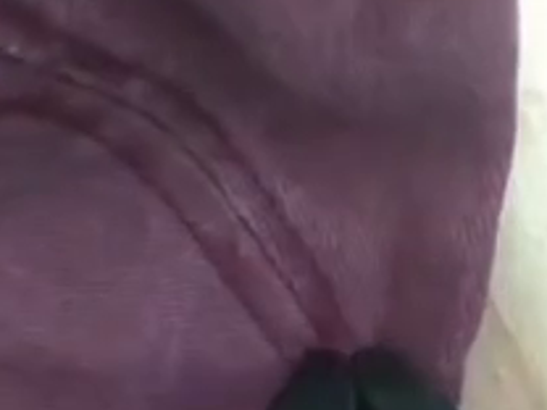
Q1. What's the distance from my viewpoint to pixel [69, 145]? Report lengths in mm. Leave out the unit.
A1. 105

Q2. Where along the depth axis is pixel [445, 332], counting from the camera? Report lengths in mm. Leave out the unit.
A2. 106

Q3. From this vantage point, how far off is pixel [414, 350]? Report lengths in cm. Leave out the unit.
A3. 10.7

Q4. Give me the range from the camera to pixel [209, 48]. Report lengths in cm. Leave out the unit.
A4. 10.5

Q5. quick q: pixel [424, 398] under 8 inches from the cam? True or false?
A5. true

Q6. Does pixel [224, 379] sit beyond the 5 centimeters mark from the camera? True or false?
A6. true

